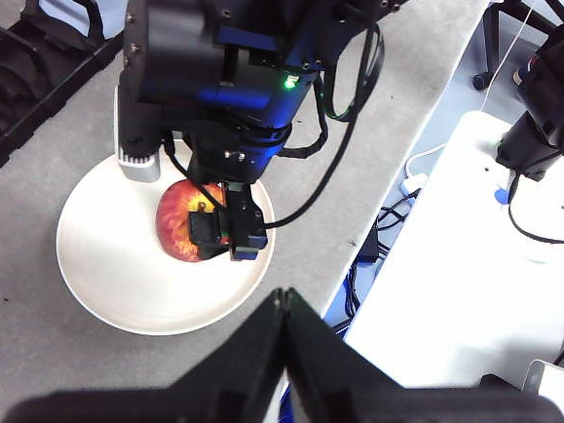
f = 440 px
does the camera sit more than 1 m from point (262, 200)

No.

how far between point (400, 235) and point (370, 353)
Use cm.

Approx. 12.9 cm.

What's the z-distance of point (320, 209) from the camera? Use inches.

Approx. 18.6 in.

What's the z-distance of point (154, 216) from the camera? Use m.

Approx. 0.445 m.

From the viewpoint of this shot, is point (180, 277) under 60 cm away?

Yes.

